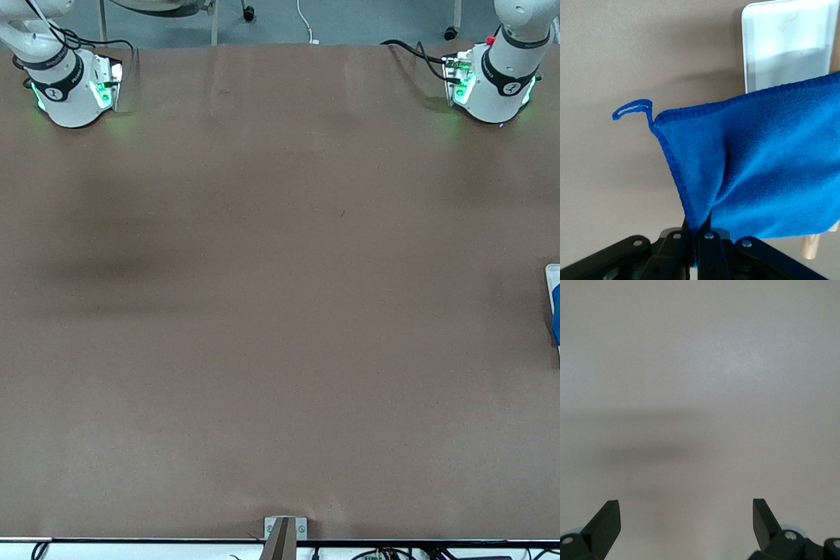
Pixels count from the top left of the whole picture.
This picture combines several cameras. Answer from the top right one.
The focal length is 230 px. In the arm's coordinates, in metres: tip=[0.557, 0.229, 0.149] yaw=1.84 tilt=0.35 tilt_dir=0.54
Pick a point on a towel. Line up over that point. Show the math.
Towel: pixel (782, 168)
Going straight down, the gripper lands at: (693, 141)
Error right in the picture ≈ 0.060 m
Error up in the picture ≈ 0.041 m (measured in the arm's xy plane; from this camera angle, the point appears below the landing spot)
Picture right, in the arm's axes = (cos(yaw), sin(yaw)) = (cos(1.84), sin(1.84)) = (-0.266, 0.964)
Picture up, in the arm's axes = (-sin(yaw), cos(yaw)) = (-0.964, -0.266)
Move = error right × picture right + error up × picture up = 0.060 × (-0.266, 0.964) + 0.041 × (-0.964, -0.266) = (-0.055, 0.047) m
Target = tip + move = (0.557, 0.229) + (-0.055, 0.047) = (0.502, 0.276) m
Length of the move = √((-0.055)² + 0.047²) = 0.072 m
Lined up already (within 0.02 m)? 0.072 ≥ 0.02, so no
